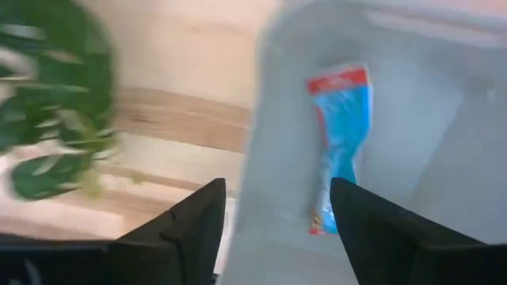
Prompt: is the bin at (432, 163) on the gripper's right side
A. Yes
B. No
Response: A.

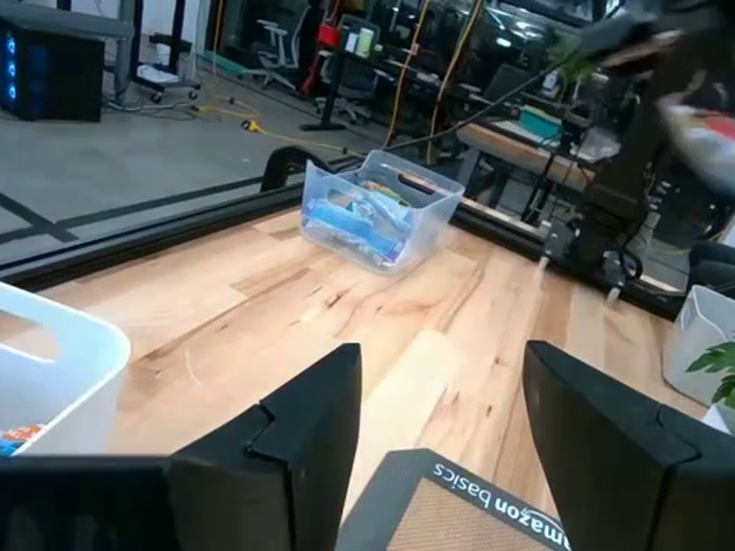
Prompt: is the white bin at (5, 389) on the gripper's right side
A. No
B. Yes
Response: A.

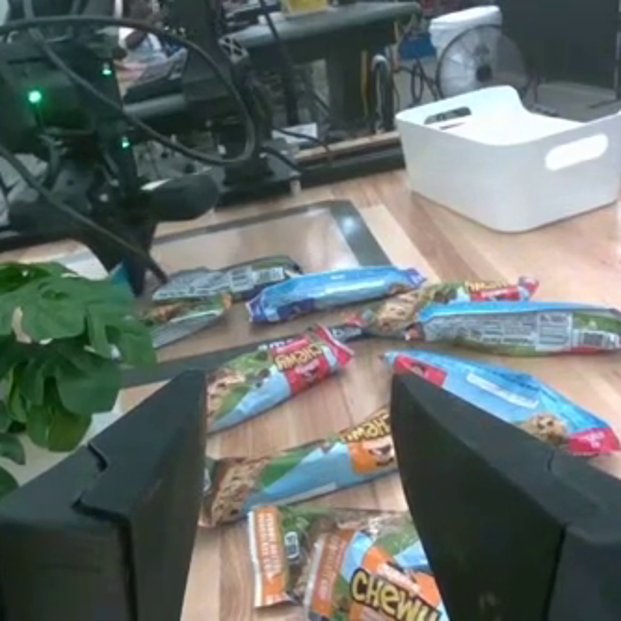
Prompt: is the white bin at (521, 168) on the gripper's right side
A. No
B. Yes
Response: B.

